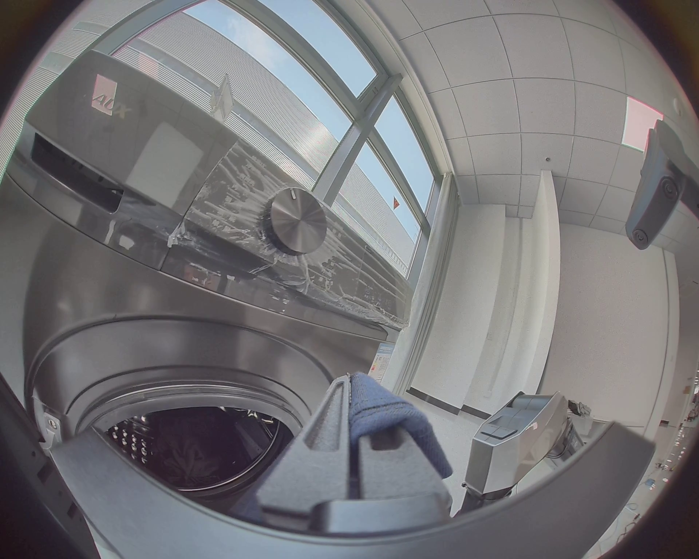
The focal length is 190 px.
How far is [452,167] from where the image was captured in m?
2.03

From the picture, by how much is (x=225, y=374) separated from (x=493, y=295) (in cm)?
266.5

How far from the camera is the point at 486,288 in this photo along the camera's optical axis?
2.06 metres

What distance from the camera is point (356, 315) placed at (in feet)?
0.79

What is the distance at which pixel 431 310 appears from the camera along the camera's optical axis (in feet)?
6.86

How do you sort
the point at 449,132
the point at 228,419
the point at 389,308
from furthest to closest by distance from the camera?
the point at 449,132 > the point at 228,419 > the point at 389,308

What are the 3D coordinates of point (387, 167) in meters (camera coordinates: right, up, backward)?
(0.336, 0.962, -1.467)

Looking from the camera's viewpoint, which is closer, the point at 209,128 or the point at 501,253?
the point at 209,128

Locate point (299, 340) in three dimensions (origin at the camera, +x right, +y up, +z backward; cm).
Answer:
(-5.2, -6.5, -19.0)

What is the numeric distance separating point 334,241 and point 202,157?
143 millimetres

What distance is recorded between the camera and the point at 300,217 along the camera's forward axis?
6.13 inches

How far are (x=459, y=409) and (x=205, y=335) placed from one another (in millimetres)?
2643

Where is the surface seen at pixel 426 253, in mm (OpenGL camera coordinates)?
(859, 279, -1984)

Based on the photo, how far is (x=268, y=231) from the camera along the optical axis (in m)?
0.14

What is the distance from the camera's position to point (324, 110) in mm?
981

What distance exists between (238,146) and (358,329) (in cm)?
24.3

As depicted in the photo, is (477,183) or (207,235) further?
(477,183)

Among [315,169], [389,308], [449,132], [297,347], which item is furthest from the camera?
[449,132]

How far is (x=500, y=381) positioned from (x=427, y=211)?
2312 mm

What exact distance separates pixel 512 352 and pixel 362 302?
8.659 ft

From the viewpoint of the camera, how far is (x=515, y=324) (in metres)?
1.84

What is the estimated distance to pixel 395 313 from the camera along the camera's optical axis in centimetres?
31.0

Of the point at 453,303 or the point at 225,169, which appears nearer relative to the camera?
the point at 225,169
